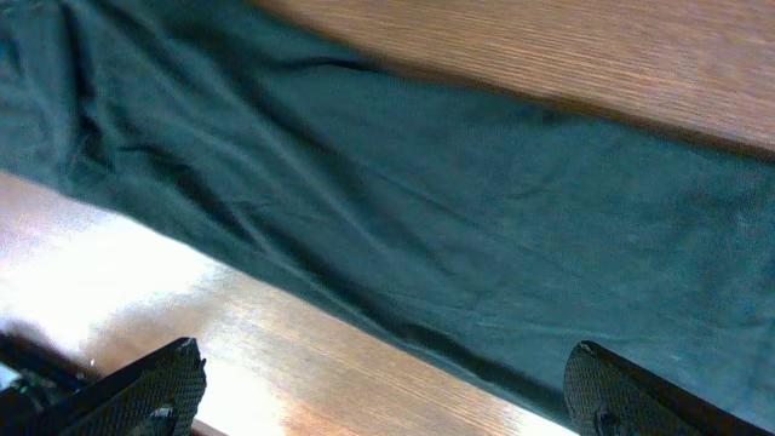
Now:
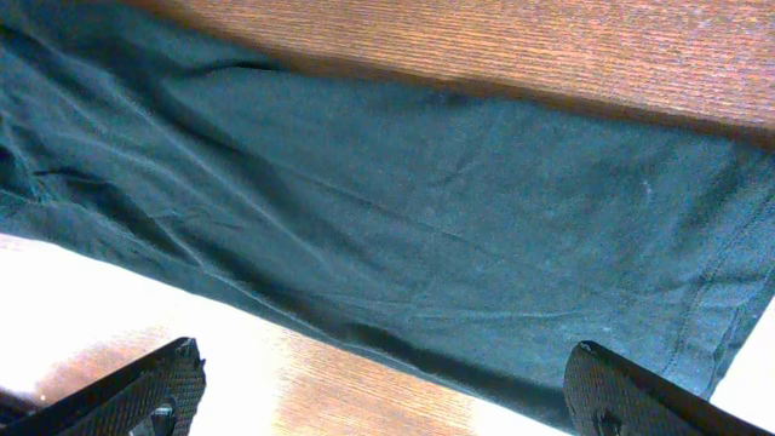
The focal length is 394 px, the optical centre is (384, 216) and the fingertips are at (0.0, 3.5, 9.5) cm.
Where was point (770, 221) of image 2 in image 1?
out of view
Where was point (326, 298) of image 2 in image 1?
[390, 297]
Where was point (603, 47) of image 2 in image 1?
[707, 78]
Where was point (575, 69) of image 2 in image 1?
[674, 97]
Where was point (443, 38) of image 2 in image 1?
[541, 55]
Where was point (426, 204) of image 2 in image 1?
[505, 215]
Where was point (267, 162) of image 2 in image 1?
[349, 160]
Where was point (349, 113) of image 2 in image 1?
[440, 119]
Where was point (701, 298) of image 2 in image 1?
out of view
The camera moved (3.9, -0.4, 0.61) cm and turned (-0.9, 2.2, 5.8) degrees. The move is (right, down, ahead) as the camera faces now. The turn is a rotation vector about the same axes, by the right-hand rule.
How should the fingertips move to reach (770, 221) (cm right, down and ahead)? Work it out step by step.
Match in image 1: out of view, so can't triangulate
Depth ~ 19.0 cm
Right of the camera ~ 18.9 cm
Down from the camera ~ 0.2 cm
Offset = (right, down, depth) - fingertips = (18.9, 0.2, 19.0) - (0.0, 3.5, 9.5) = (18.9, -3.3, 9.5) cm
Between the fingers? no
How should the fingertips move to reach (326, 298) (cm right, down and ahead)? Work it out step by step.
Match in image 1: (390, 297)
Lens distortion: small
With the camera's turn undone = (390, 297) rotated by (0.9, -2.2, -5.8) degrees = (383, 290)
Shift in x = 383 - 326 = 57 px
Pixels from centre = 383 - 384 = -1 px
Depth = (focal length * move right - pixels from centre * move ahead) / shift = (394 * 3.9 - (-1) * 0.61) / 57 = (1536.6 - (-0.61)) / 57 = 1537.21 / 57 = 27.0 cm
Right of the camera = (x - centre x) * depth / focal length = (326 - 384) * 27.0 / 394 = -4.0 cm
Down from the camera = (y - centre y) * depth / focal length = (298 - 216) * 27.0 / 394 = 5.6 cm
Offset = (right, down, depth) - fingertips = (-4.0, 5.6, 27.0) - (0.0, 3.5, 9.5) = (-4.0, 2.1, 17.5) cm
Between the fingers? no
